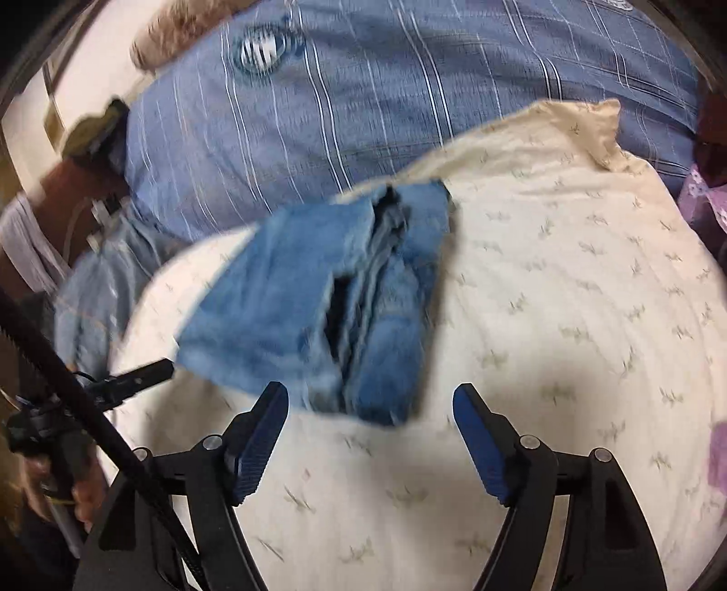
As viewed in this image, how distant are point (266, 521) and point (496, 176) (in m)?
0.427

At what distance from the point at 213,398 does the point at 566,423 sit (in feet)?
0.930

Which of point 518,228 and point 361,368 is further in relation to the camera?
point 518,228

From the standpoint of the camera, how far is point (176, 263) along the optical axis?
435 millimetres

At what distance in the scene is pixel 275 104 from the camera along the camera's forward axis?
1.097 ft

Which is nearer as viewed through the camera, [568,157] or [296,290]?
[296,290]

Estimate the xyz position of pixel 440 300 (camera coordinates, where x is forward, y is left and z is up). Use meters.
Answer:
(0.218, -0.059, 0.008)

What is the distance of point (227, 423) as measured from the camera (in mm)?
206

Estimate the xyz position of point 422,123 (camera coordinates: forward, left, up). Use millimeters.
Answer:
(305, -73, 245)

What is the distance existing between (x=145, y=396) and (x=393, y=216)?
347 mm

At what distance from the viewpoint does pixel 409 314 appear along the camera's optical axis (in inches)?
6.57

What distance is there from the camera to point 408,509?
134mm

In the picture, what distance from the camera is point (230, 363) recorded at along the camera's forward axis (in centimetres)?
17.6

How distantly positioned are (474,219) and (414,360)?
0.194 m

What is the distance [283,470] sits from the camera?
0.170m

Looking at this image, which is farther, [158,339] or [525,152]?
[158,339]

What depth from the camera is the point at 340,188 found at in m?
0.386
